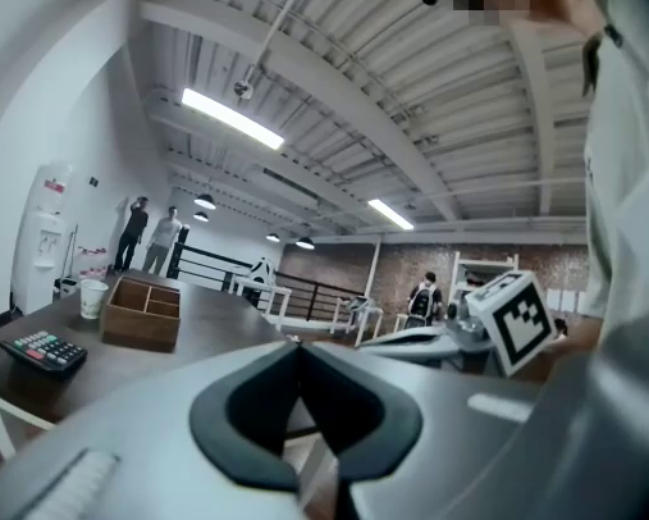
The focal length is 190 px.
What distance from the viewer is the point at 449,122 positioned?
1762 millimetres

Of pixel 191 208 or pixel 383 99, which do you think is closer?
pixel 383 99

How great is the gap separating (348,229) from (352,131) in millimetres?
3511

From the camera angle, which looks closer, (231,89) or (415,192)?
(231,89)

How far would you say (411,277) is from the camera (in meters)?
4.439

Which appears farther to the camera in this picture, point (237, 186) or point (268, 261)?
point (237, 186)

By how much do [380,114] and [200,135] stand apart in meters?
2.625

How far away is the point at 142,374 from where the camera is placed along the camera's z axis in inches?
9.48

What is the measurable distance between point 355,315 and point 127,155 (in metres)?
5.664

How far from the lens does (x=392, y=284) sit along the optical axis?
4.751 metres

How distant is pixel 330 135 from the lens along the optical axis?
2.483m

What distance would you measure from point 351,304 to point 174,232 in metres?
4.055

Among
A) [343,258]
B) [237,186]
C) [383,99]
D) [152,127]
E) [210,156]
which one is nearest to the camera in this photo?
[383,99]

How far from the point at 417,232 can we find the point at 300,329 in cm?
353.6

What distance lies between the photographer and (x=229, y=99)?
192.2 centimetres

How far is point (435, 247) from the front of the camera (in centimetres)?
416.5

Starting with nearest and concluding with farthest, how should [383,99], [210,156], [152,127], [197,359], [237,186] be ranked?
[197,359], [383,99], [152,127], [210,156], [237,186]

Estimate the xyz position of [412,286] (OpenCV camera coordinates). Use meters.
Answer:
(2.049, 0.610, 4.360)

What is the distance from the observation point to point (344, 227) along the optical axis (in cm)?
565.3

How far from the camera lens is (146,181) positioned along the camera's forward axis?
2898mm

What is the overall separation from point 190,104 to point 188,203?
4301 mm

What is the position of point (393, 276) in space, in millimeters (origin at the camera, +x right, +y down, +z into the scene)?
(1729, 402, 4779)

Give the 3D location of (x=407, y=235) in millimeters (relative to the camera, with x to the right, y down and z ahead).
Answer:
(2100, -612, 4739)
